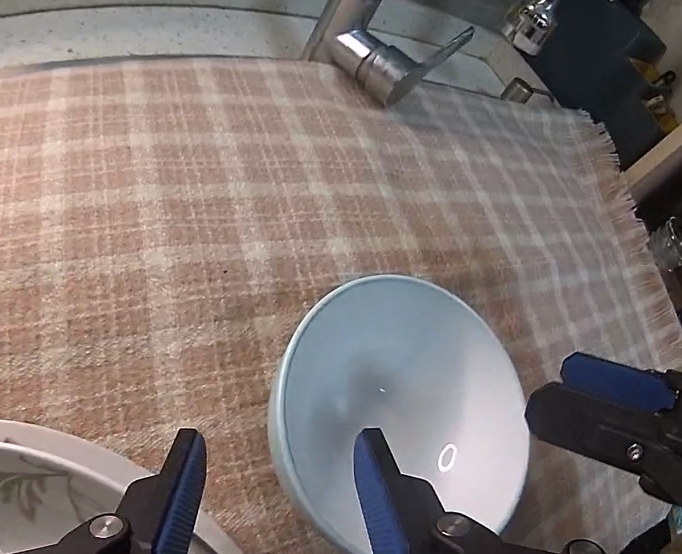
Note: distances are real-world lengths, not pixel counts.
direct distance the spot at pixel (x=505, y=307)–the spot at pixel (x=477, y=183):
10.5cm
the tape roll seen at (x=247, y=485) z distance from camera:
not visible
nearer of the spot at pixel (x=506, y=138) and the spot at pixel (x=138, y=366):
the spot at pixel (x=138, y=366)
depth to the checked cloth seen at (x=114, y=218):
18.9cm
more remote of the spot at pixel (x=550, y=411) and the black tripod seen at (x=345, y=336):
no black tripod visible
